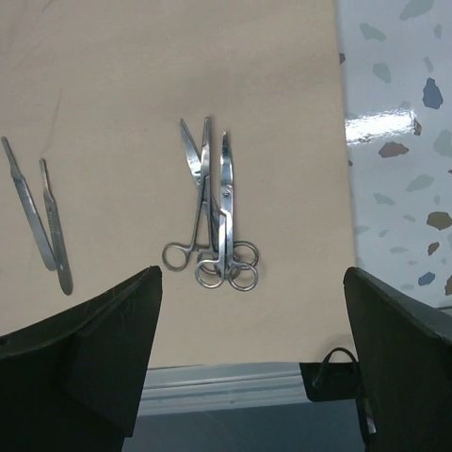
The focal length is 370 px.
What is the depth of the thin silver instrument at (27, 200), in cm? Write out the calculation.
Physical span ≈ 12.5 cm
Edge pixels: (3, 136), (53, 270)
Apparent span = √((53 − 3)² + (270 − 136)²) = 143 px
Distance = focal length × physical span / apparent span = 370 × 12.5 / 143 = 32.3 cm
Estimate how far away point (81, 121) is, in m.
0.276
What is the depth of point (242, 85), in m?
0.257
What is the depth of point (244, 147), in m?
0.278
